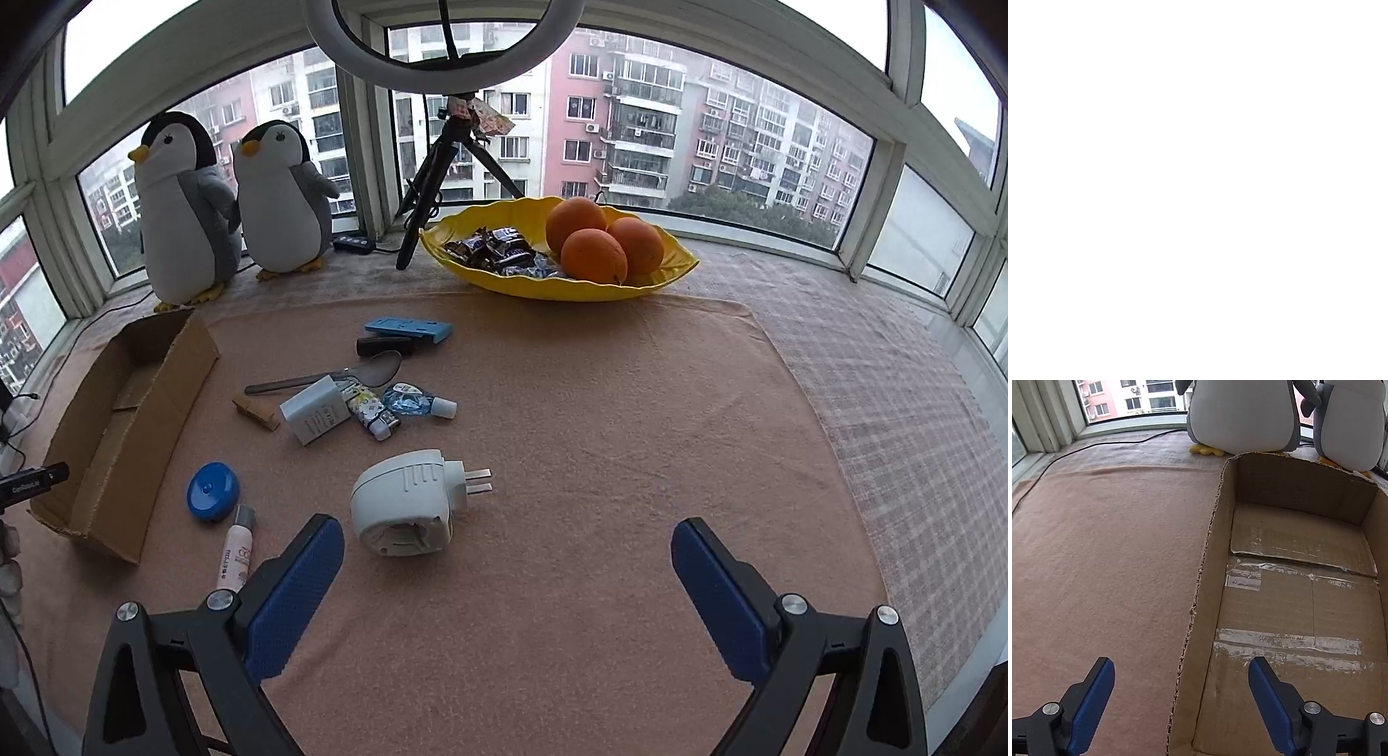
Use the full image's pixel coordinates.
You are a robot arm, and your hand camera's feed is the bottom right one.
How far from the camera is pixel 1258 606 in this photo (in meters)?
0.18

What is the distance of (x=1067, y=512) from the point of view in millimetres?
281

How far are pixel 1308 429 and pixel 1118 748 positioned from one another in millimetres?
557

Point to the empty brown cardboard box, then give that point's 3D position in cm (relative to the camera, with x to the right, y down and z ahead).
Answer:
[1202, 588], at (0.1, 1.1, 13.1)

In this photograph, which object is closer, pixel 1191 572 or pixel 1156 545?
pixel 1191 572

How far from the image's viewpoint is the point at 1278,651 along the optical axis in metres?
0.16

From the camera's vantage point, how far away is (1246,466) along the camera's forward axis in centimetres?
22.7

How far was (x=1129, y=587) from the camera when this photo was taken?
202 mm

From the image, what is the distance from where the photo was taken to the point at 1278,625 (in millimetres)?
170

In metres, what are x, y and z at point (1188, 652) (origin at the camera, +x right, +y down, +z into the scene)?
(-0.005, 0.039, 0.106)

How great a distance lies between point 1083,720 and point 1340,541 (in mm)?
257

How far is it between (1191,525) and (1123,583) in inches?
3.57

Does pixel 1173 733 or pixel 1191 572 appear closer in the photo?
pixel 1173 733

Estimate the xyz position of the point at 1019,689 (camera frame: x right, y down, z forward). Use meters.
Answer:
(-0.155, 0.100, 0.143)

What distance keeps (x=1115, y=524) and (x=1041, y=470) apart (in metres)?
0.31

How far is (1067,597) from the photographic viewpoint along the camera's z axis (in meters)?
0.20

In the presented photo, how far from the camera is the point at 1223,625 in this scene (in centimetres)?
17.3

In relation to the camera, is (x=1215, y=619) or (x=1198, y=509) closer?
(x=1215, y=619)
